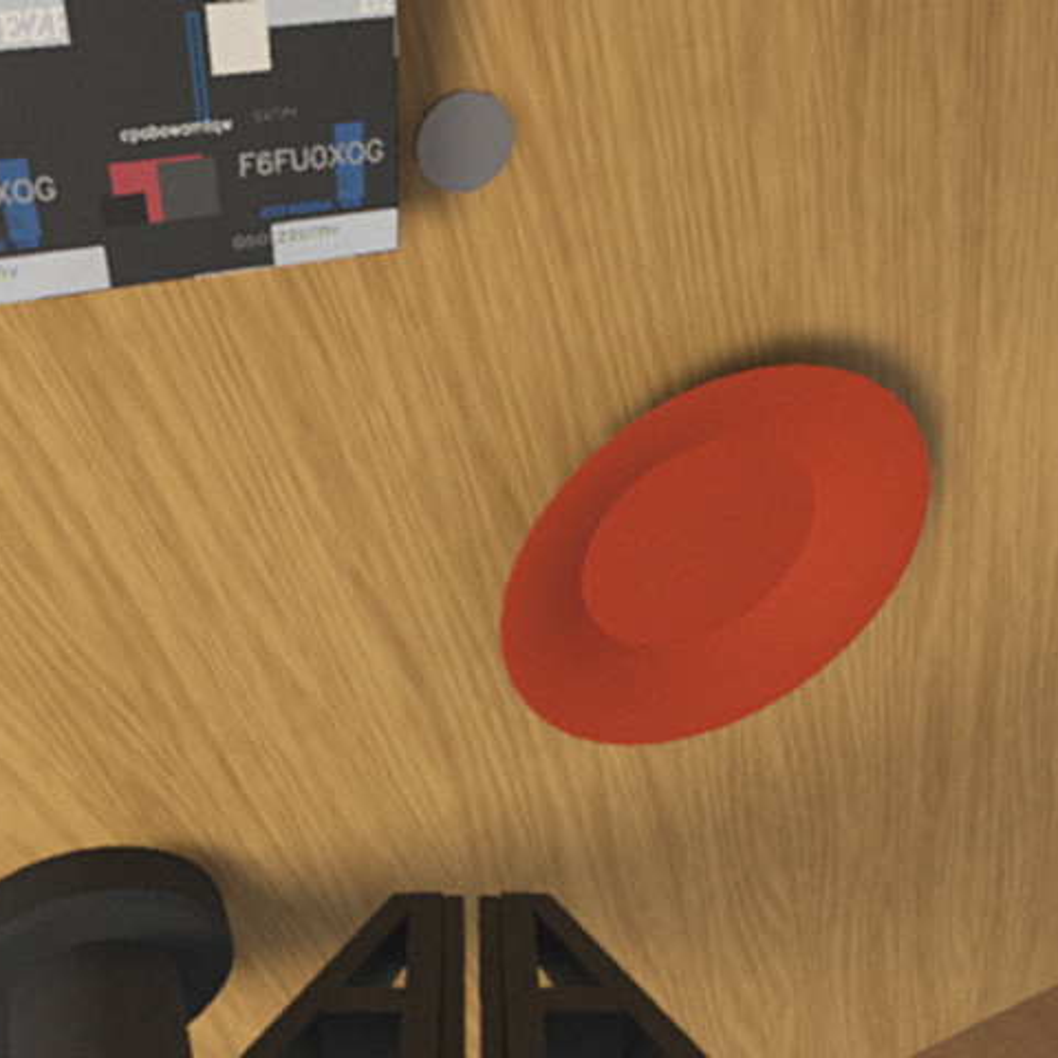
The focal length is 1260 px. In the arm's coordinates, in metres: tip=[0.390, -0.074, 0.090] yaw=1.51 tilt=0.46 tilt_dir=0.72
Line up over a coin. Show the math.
Coin: at (463, 139)
Going straight down, the gripper lands at: (154, 152)
Offset right in the image ≈ 0.071 m
Offset up in the image ≈ -0.015 m
Image right, in the arm's axes = (cos(yaw), sin(yaw)) = (cos(1.51), sin(1.51)) = (0.061, 0.998)
Image up, in the arm's axes = (-sin(yaw), cos(yaw)) = (-0.998, 0.061)
Move = offset right × image right + offset up × image up = 0.071 × (0.061, 0.998) + (-0.015) × (-0.998, 0.061) = (0.019, 0.070) m
New position = tip + move = (0.390, -0.074) + (0.019, 0.070) = (0.409, -0.004) m
Distance to move = √(0.019² + 0.070²) = 0.073 m
Lined up already (within 0.02 m)? 0.073 ≥ 0.02, so no
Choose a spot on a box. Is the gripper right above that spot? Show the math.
Box: at (133, 137)
Going straight down, the gripper lands at: (154, 152)
Offset right in the image ≈ -0.003 m
Offset up in the image ≈ 0.004 m
Image right, in the arm's axes = (cos(yaw), sin(yaw)) = (cos(1.51), sin(1.51)) = (0.061, 0.998)
Image up, in the arm's axes = (-sin(yaw), cos(yaw)) = (-0.998, 0.061)
Move = offset right × image right + offset up × image up = -0.003 × (0.061, 0.998) + 0.004 × (-0.998, 0.061) = (-0.004, -0.003) m
New position = tip + move = (0.390, -0.074) + (-0.004, -0.003) = (0.386, -0.077) m
Distance to move = √((-0.004)² + (-0.003)²) = 0.005 m
Lined up (within 0.02 m)? 0.005 < 0.02, so yes
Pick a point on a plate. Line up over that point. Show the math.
Plate: at (715, 554)
Going straight down, the gripper lands at: (154, 152)
Offset right in the image ≈ 0.152 m
Offset up in the image ≈ -0.159 m
Image right, in the arm's axes = (cos(yaw), sin(yaw)) = (cos(1.51), sin(1.51)) = (0.061, 0.998)
Image up, in the arm's axes = (-sin(yaw), cos(yaw)) = (-0.998, 0.061)
Move = offset right × image right + offset up × image up = 0.152 × (0.061, 0.998) + (-0.159) × (-0.998, 0.061) = (0.168, 0.142) m
New position = tip + move = (0.390, -0.074) + (0.168, 0.142) = (0.558, 0.068) m
Distance to move = √(0.168² + 0.142²) = 0.220 m
Lined up already (within 0.02 m)? 0.220 ≥ 0.02, so no
